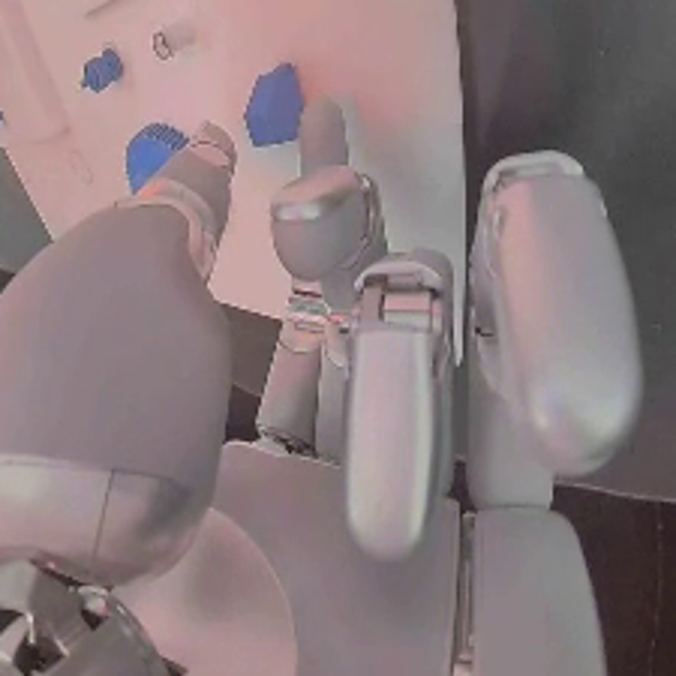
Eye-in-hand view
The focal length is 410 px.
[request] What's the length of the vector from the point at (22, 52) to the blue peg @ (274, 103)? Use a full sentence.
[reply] The distance separating the point at (22, 52) and the blue peg @ (274, 103) is roughly 17.8 cm.
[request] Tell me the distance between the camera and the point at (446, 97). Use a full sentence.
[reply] Along the camera's viewing axis, the point at (446, 97) is 11.3 cm out.
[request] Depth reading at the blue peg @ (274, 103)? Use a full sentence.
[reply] The blue peg @ (274, 103) sits 11.7 cm from the camera.
